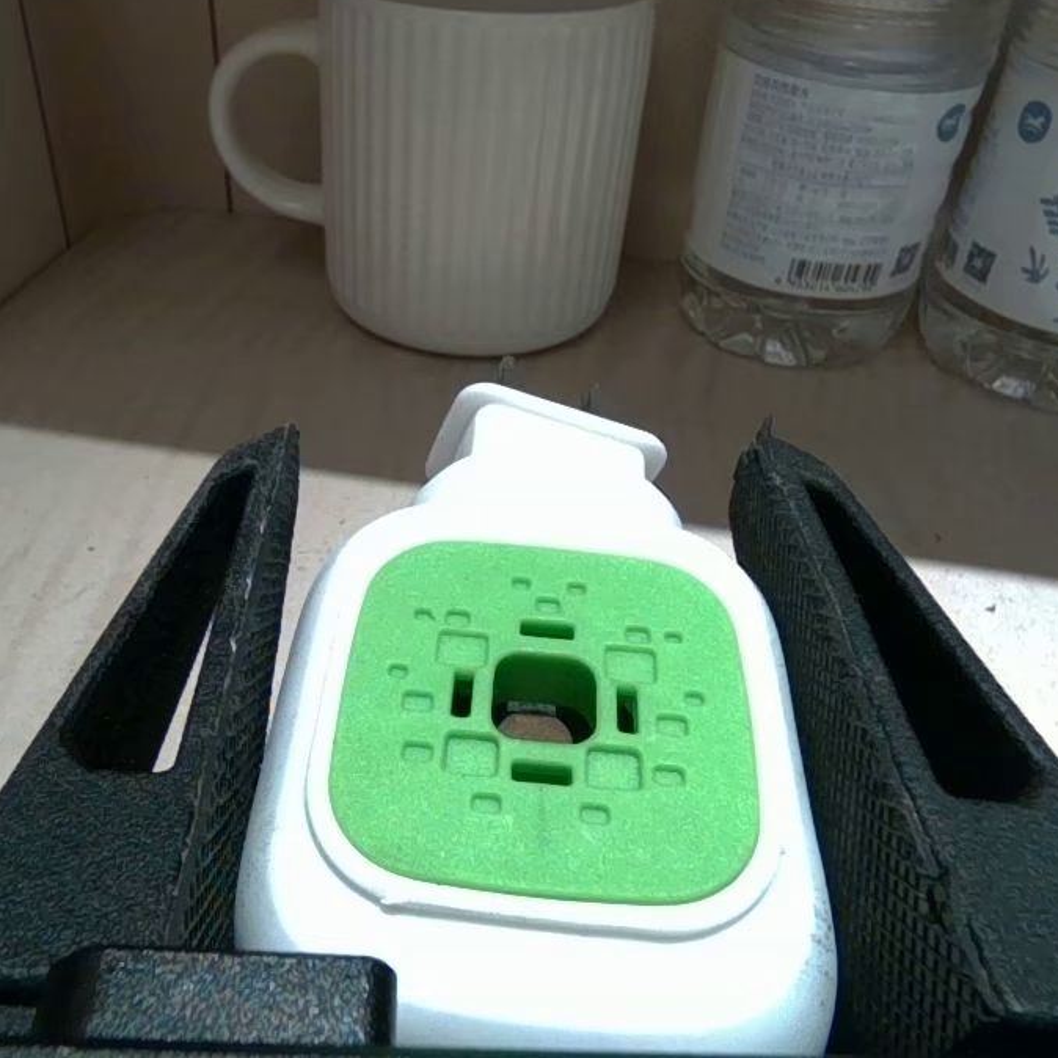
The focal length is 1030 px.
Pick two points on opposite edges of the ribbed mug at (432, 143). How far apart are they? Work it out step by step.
True size ≈ 13.1 cm
Opposite edges: (208, 108), (631, 174)
Size in the image = √((631 - 208)² + (174 - 108)²) = 428 px
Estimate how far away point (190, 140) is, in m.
0.381
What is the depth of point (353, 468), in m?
0.266
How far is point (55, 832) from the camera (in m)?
0.074
